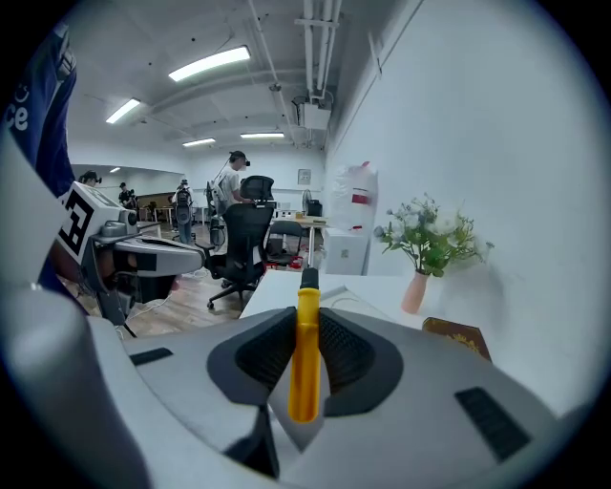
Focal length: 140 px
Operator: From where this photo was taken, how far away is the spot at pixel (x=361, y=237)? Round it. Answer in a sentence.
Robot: From the lens, the spot at pixel (x=361, y=237) is about 100 centimetres away.
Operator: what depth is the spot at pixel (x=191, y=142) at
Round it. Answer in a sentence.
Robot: The distance between the lens and the spot at pixel (x=191, y=142) is 358 centimetres.
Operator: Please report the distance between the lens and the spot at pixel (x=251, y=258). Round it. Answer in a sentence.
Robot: Looking through the camera, the spot at pixel (x=251, y=258) is about 123 centimetres away.
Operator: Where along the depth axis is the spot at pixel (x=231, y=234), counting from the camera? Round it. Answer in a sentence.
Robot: The distance between the camera and the spot at pixel (x=231, y=234) comes out to 103 centimetres.
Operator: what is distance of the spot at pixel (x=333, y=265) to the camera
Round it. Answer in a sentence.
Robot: The distance from the camera to the spot at pixel (x=333, y=265) is 105 centimetres.
